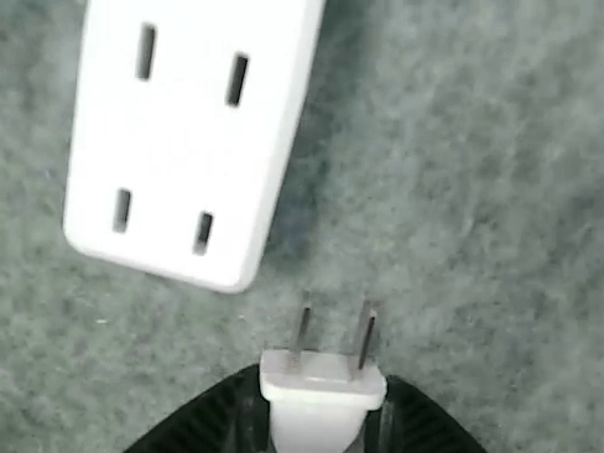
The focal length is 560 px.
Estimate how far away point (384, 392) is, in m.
0.108
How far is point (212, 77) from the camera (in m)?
0.072
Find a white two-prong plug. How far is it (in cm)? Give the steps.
Position in the image: (321, 395)
Opposite edges: (270, 415), (378, 406)
Apparent size = sqrt((378 - 270)^2 + (415 - 406)^2) = 108 px
Real size ≈ 2.1 cm
Distance = focal length * real size / apparent size = 560 * 2.1 / 108 = 10.9 cm
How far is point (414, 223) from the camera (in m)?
0.100
